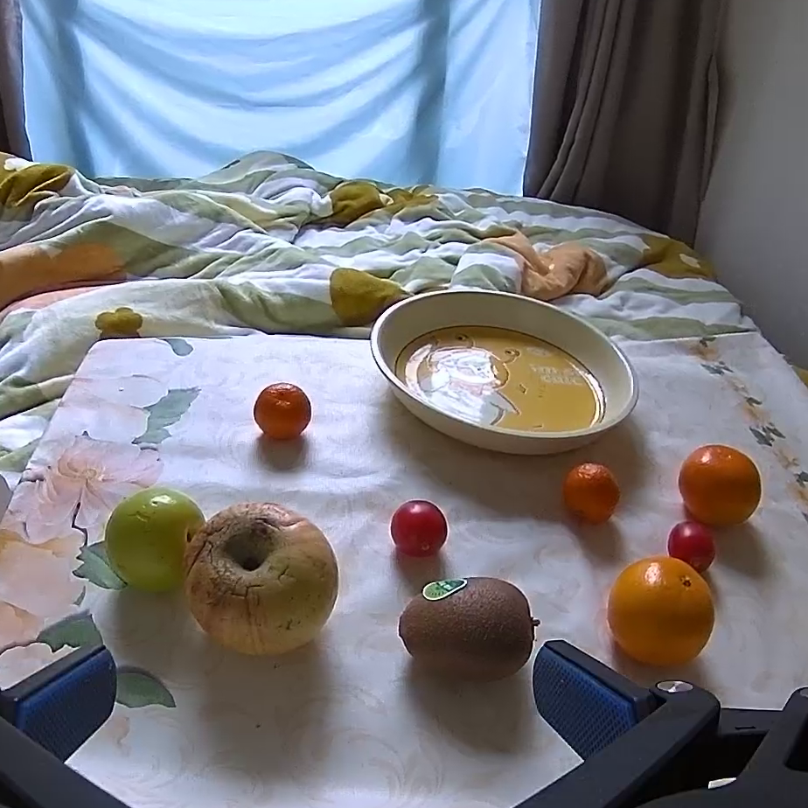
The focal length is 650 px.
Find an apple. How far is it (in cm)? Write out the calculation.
Pixel: (150, 526)
Edge pixels: (132, 585), (167, 489)
Apparent span = sqrt((167 - 132)^2 + (585 - 489)^2) = 102 px
True span: about 5.2 cm
Depth = focal length * true span / apparent span = 650 * 5.2 / 102 = 33.1 cm
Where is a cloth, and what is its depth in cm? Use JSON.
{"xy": [622, 140], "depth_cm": 130.0}
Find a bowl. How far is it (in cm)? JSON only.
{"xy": [428, 314], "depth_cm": 51.3}
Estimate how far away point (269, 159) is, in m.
1.338
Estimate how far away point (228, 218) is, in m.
1.030
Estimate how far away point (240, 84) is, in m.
1.379
